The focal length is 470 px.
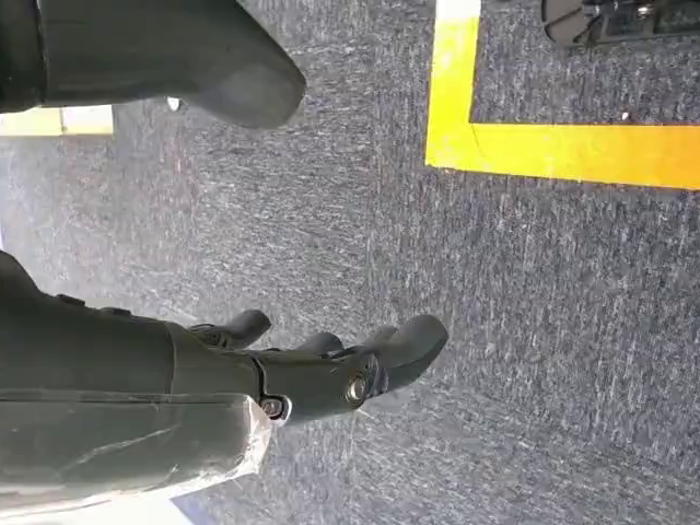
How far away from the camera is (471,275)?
2.116 feet

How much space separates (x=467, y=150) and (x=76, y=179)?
4.340ft

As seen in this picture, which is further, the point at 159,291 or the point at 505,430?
the point at 159,291

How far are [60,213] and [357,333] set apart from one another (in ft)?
4.45

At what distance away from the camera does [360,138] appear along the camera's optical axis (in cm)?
71.8

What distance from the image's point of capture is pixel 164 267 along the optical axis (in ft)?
3.89

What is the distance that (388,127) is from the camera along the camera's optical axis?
68.2 cm

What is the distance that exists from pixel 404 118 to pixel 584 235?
277mm

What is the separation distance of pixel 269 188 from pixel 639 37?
1.938 ft

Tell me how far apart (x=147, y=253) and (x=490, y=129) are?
0.97 metres

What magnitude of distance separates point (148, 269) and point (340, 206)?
2.386 ft

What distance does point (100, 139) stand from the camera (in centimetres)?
127.0

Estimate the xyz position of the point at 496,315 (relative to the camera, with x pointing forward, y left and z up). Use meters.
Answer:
(0.635, -0.189, -0.070)

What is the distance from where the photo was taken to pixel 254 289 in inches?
37.64

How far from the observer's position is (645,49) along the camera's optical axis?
47.4 cm

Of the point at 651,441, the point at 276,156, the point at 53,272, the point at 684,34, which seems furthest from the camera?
the point at 53,272

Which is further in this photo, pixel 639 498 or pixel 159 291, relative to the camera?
pixel 159 291

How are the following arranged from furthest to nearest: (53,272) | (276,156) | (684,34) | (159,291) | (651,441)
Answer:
(53,272), (159,291), (276,156), (651,441), (684,34)

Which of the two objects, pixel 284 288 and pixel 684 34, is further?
pixel 284 288

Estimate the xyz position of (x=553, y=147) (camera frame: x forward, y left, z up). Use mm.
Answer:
(546, -226, 129)

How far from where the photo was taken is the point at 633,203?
1.665ft

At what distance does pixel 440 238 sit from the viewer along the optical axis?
2.178 ft

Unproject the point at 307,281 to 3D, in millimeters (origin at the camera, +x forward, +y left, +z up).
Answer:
(852, 77, -35)
